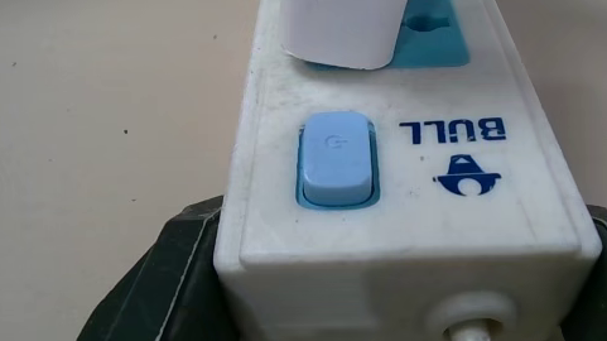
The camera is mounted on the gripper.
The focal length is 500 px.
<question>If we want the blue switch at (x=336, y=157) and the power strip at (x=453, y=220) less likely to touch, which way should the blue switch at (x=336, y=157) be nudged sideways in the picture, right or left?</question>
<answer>left</answer>
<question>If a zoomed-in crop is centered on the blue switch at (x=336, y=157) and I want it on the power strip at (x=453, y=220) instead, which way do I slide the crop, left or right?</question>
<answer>right</answer>
